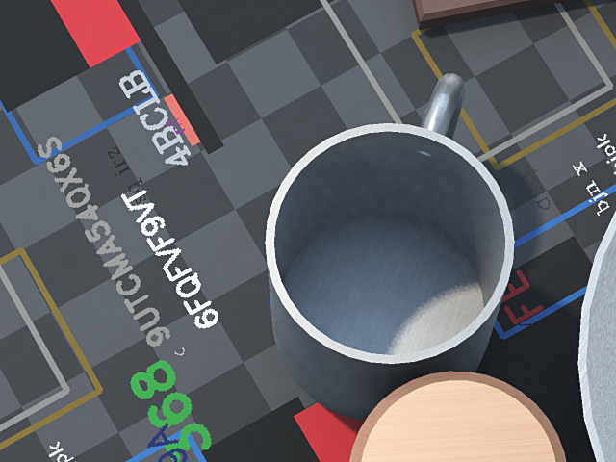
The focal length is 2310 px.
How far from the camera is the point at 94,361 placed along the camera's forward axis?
894mm

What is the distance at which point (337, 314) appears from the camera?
89.5 centimetres

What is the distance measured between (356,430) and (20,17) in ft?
0.707

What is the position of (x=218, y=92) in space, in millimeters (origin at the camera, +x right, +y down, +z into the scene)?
(-36, -55, 923)

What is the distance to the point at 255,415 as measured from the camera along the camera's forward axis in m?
0.888

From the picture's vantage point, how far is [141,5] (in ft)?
3.059

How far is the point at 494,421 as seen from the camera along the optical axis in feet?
2.546

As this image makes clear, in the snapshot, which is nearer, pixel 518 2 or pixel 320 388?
pixel 320 388

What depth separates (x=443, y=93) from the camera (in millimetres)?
823

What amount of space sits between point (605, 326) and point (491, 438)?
108 mm

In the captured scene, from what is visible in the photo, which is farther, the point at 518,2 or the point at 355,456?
the point at 518,2

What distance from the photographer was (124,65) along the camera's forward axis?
0.926 metres

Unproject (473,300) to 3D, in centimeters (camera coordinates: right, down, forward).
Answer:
(6.4, 2.7, 89.6)

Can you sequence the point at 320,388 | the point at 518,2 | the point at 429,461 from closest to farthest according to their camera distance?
the point at 429,461
the point at 320,388
the point at 518,2

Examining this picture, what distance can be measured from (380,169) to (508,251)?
76 millimetres

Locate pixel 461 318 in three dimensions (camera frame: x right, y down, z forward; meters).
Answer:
(0.059, 0.034, 0.894)

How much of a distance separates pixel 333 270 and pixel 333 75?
8.2 cm

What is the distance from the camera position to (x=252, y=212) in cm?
91.0

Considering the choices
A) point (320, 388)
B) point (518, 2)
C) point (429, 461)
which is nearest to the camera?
point (429, 461)

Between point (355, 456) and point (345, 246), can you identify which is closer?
point (355, 456)

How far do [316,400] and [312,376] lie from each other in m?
0.042

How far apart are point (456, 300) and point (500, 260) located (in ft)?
0.268

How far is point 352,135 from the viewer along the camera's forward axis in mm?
802
